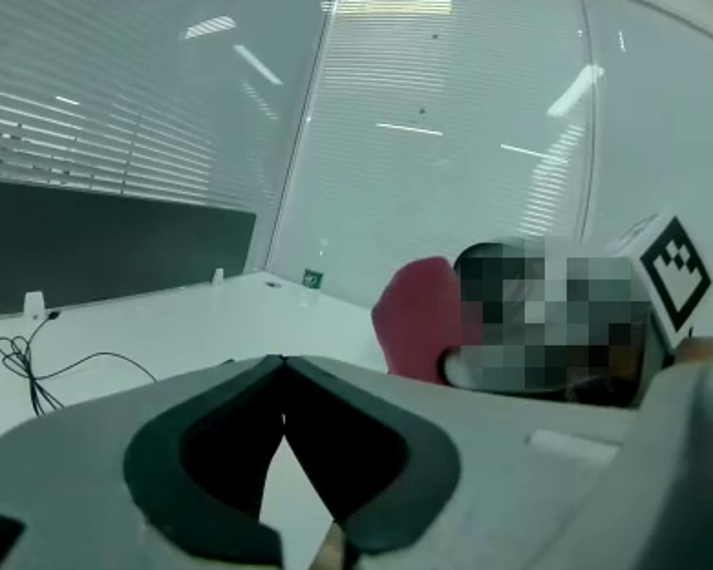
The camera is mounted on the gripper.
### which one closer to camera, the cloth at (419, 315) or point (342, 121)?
The cloth at (419, 315)

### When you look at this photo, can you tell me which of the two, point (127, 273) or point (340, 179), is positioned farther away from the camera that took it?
Point (340, 179)

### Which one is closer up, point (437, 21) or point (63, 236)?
Point (63, 236)

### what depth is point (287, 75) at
84.7 centimeters

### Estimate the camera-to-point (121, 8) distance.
23.1 centimeters

